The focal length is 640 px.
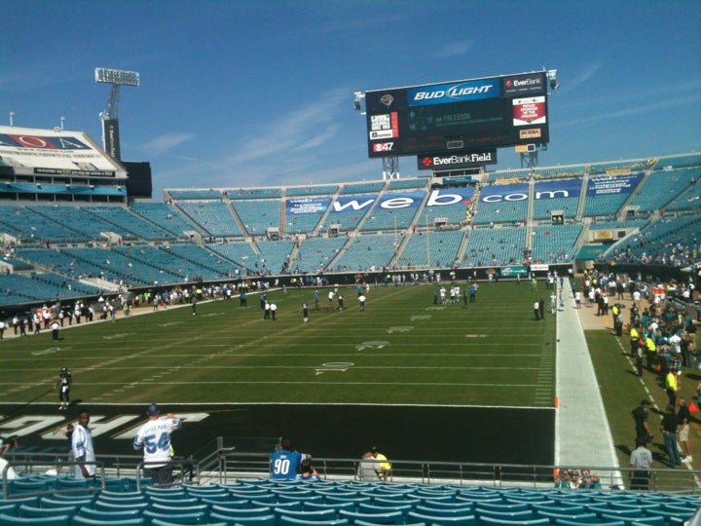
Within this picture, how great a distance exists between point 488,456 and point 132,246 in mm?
55159

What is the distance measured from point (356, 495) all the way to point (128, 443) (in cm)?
942

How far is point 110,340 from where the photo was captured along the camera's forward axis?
31.7 metres

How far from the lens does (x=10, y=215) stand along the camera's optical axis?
5788 centimetres

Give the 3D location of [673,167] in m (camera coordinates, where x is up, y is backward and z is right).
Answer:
(10.59, -71.00, 35.65)

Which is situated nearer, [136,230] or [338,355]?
[338,355]

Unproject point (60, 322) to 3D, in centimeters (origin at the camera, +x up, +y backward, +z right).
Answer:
(-374, -4019, -1811)

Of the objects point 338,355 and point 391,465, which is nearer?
point 391,465

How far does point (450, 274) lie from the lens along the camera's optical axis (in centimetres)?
6134

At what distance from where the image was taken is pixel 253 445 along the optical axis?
38.6 feet

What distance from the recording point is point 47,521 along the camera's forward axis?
532 cm

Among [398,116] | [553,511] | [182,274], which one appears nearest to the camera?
[553,511]

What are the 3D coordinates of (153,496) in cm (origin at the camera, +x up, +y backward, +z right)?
(-249, -688, -211)

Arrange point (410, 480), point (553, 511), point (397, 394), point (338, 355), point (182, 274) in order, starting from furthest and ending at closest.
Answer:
point (182, 274) > point (338, 355) > point (397, 394) > point (410, 480) > point (553, 511)

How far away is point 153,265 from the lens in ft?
192

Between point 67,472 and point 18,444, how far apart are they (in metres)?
5.27

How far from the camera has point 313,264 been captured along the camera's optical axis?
68.0 metres

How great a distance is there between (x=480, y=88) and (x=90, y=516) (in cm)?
6617

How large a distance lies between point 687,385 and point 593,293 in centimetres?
1997

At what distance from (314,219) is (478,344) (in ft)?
181

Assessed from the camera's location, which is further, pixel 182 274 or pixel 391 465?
pixel 182 274

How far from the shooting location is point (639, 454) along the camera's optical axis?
34.9 feet

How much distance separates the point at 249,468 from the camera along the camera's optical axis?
1268 cm
